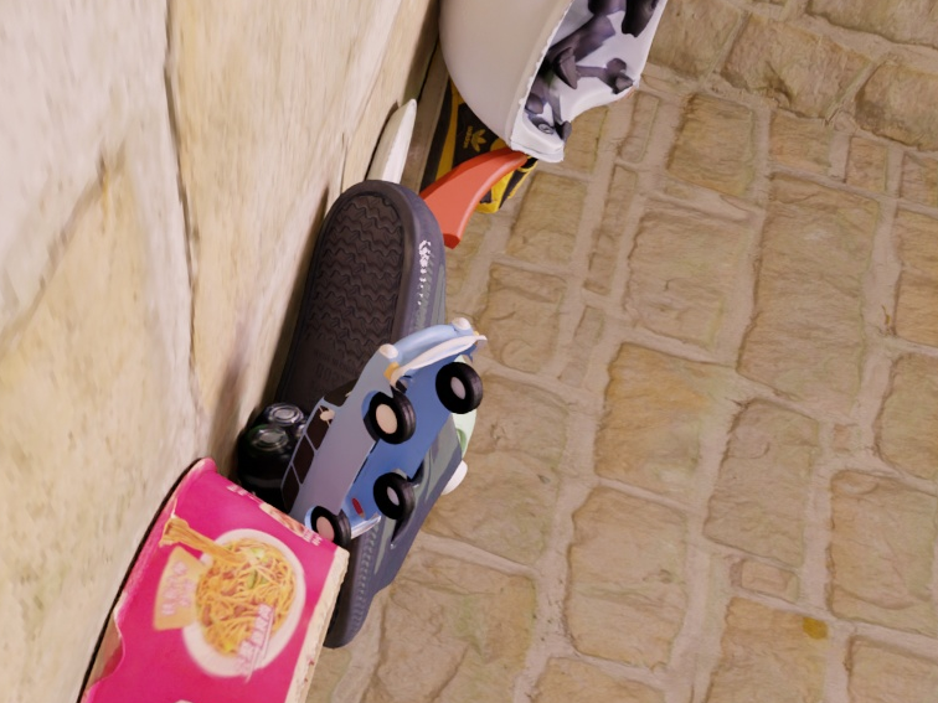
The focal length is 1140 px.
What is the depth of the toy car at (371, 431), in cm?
53.2
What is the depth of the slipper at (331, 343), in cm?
66.1
